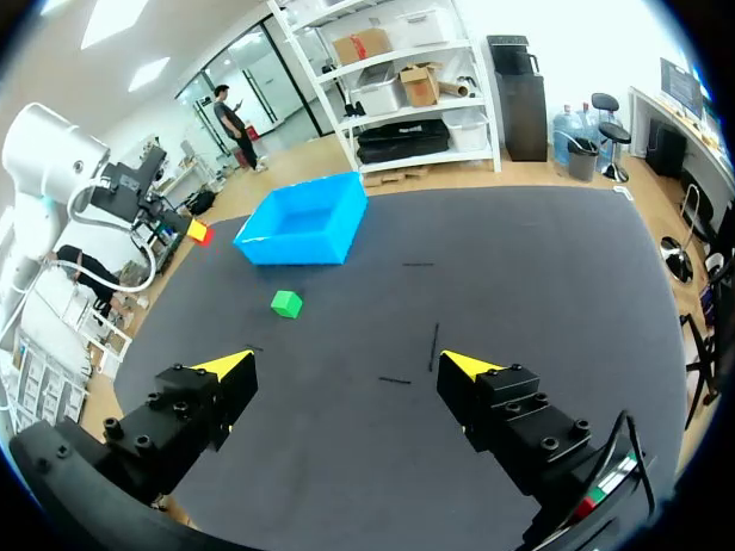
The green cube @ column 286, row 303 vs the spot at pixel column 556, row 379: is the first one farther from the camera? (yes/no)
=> Yes.
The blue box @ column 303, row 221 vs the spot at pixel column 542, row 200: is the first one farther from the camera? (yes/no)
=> Yes.
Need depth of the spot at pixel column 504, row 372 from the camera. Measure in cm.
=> 7.5 cm.
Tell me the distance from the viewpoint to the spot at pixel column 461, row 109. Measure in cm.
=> 155.9 cm.
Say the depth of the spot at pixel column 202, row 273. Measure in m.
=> 0.563 m.
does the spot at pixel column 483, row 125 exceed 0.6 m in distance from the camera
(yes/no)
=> Yes.
